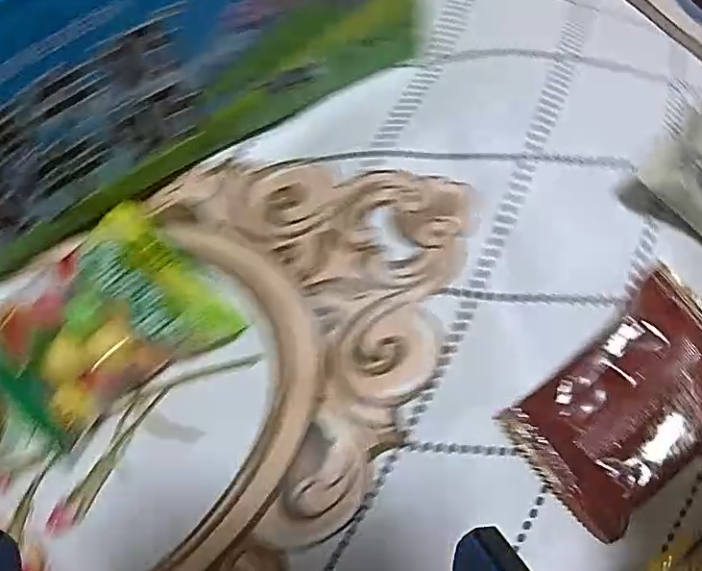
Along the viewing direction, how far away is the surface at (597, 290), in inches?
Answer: 8.3 inches.
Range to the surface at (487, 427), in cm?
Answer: 19.8 centimeters.
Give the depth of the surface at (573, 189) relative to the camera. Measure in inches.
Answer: 8.9 inches.
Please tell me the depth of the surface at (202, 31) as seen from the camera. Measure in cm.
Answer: 18.1 centimeters.
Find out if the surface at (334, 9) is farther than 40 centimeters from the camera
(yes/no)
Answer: No.
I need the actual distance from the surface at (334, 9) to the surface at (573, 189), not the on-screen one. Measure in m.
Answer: 0.115 meters.
